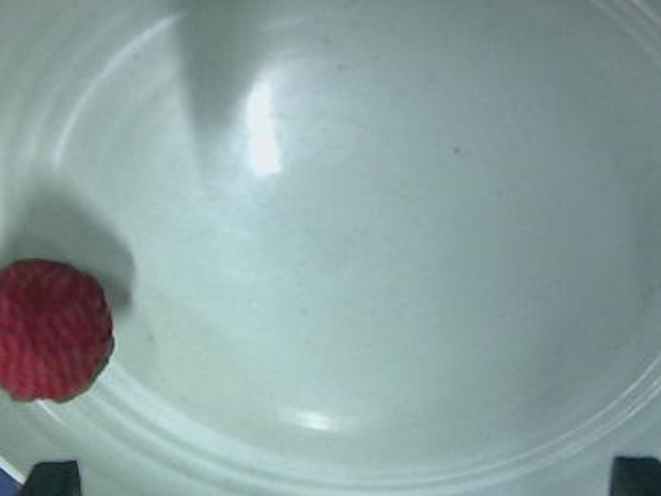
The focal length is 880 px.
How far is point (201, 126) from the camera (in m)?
0.173
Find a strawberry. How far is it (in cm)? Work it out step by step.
Position in the image: (38, 317)
Edges: (11, 264), (76, 394)
Apparent span = √((76 − 11)² + (394 − 264)²) = 145 px
Actual span ≈ 3.5 cm
Depth = focal length × actual span ÷ apparent span = 880 × 3.5 ÷ 145 = 21.2 cm
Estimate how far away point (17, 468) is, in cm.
21.9
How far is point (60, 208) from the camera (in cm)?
18.8
